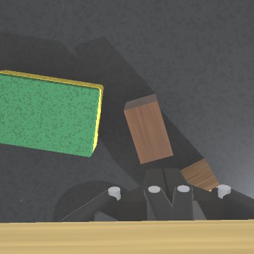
My fingers need to get to the block seen at 147,129. Left or right, up or down, forward or back, by how much each? Round it.
Answer:
In the tool frame, the block seen at 147,129 is offset from the fingertips by 0 cm left, 0 cm up and 9 cm forward.
